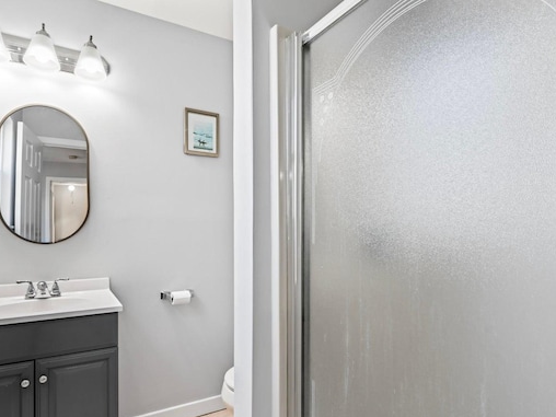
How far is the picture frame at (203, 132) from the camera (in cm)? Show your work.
Edge pixels: (201, 110), (201, 156)
True size: about 30.9 cm
Size in pixels = 156 - 110 = 46 px
Focal length: about 340 px
Distance = focal length * true size / size in pixels = 340 * 30.9 / 46 = 228.4 cm
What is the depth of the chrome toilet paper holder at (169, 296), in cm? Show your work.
Edge pixels: (160, 295), (194, 294)
True size: about 21.7 cm
Size in pixels = sqrt((194 - 160)^2 + (295 - 294)^2) = 34 px
Distance = focal length * true size / size in pixels = 340 * 21.7 / 34 = 217.0 cm
